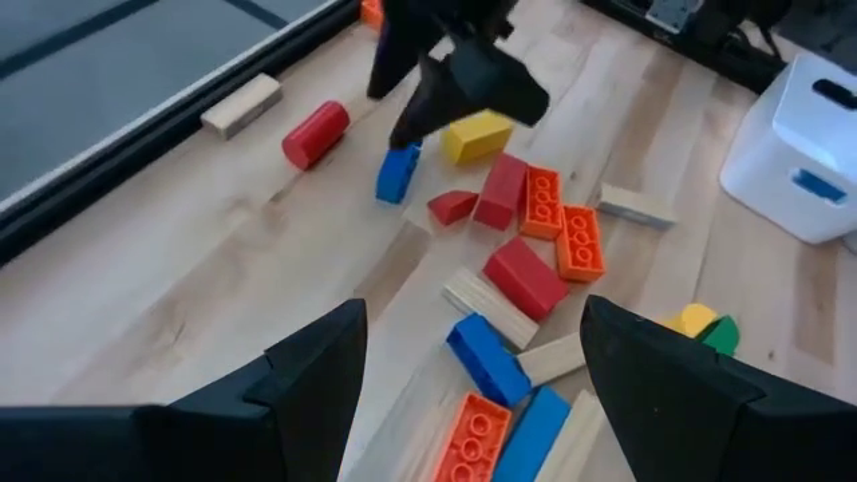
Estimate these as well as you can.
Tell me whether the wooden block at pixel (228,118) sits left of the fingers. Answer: Yes.
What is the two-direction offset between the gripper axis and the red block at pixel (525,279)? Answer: 0.060 m right; 0.082 m down.
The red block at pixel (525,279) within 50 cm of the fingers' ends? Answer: Yes.
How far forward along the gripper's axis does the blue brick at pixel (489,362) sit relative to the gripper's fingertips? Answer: 0.150 m.
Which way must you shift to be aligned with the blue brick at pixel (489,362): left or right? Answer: Right.
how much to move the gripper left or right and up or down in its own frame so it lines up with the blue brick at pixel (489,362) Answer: 0.027 m right; 0.117 m down.
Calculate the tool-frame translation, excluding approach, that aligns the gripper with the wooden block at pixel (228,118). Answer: 0.188 m left; 0.031 m up.
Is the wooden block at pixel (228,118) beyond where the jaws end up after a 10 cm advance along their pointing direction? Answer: Yes.
